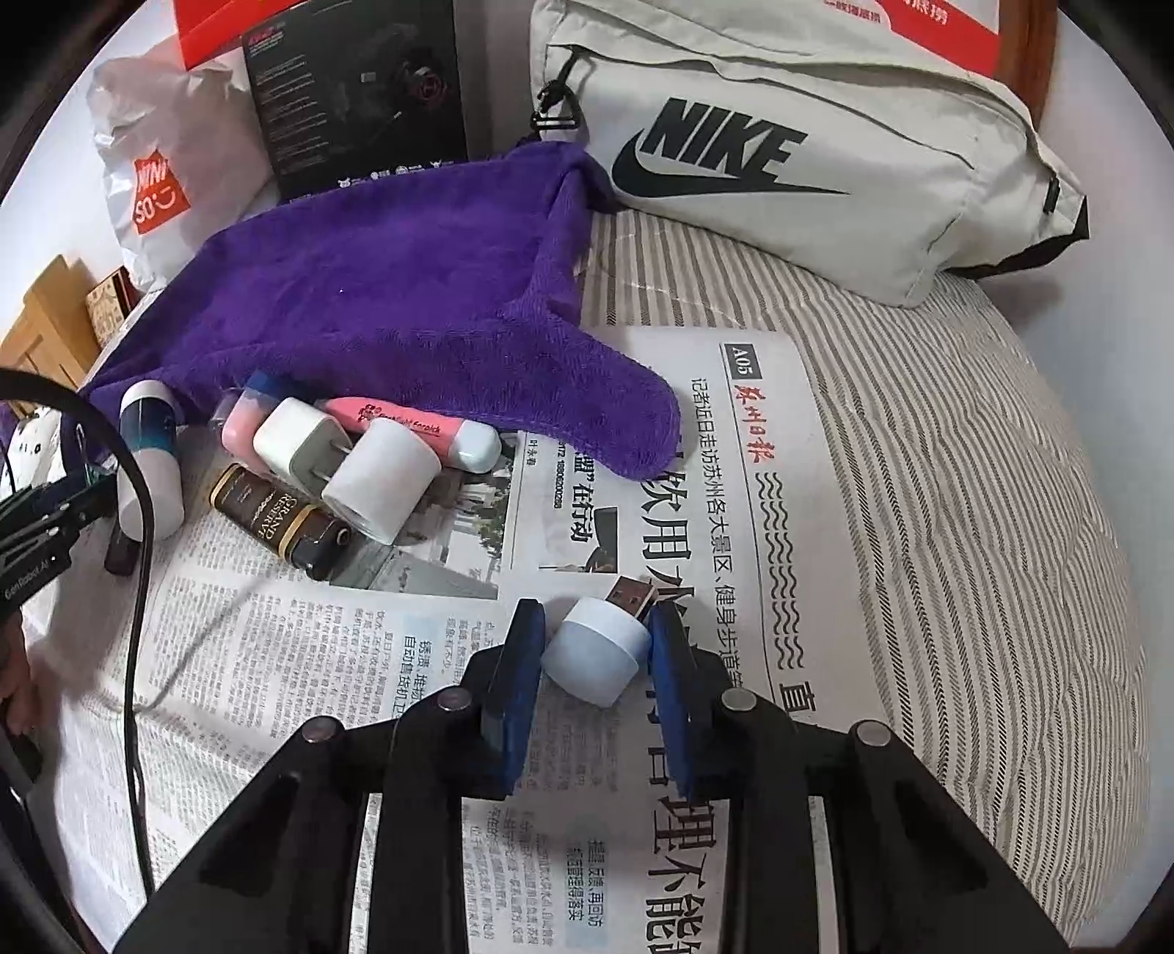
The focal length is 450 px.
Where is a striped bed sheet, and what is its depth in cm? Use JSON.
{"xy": [954, 478], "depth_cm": 15.7}
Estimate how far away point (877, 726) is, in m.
0.06
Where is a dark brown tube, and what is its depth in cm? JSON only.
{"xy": [283, 525], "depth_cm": 13.1}
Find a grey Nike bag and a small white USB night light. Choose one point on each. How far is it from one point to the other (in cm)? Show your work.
Grey Nike bag: at (808, 140), depth ~ 16.2 cm
Small white USB night light: at (599, 650), depth ~ 10.6 cm
Gap across the image ~ 25.2 cm
Depth gap = 16.2 - 10.6 = 5.6 cm
Straight-line distance = sqrt(gap across the image**2 + depth gap**2) = sqrt(25.2**2 + 5.6**2) = 25.8 cm
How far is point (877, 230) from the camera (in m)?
0.18
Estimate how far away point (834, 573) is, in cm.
13.1
